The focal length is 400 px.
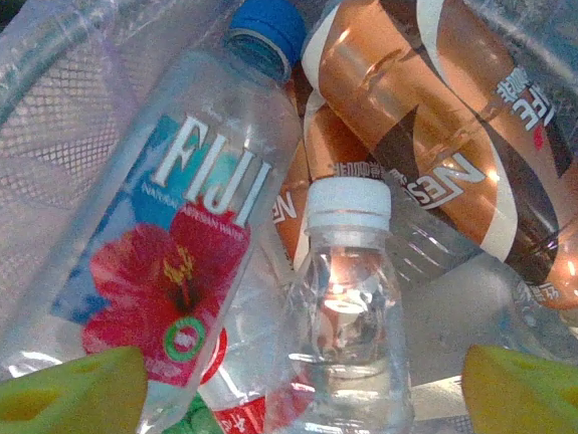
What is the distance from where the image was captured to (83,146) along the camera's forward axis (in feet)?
0.524

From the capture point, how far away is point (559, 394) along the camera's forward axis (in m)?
0.066

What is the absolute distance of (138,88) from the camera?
6.54 inches

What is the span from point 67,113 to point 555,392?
0.539 ft

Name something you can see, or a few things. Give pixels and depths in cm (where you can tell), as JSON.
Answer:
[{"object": "brown bottle", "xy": [448, 135], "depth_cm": 12.7}, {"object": "Fiji bottle", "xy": [177, 256]}, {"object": "clear bottle", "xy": [347, 316]}]

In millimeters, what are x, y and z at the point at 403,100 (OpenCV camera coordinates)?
(37, -38, 127)

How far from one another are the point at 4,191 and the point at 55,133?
2.7 cm

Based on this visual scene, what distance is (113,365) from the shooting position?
79 millimetres

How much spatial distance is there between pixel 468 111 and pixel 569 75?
6.7cm

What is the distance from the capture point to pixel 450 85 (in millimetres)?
124

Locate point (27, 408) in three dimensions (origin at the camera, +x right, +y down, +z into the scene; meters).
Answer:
(-0.048, 0.035, 0.072)

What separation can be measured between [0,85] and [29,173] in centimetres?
3.0

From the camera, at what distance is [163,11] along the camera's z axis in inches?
5.76

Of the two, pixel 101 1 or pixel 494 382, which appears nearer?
pixel 494 382

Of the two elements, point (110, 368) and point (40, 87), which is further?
point (40, 87)

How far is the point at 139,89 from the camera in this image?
16.6cm

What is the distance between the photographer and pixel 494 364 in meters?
0.079

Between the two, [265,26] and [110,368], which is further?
[265,26]
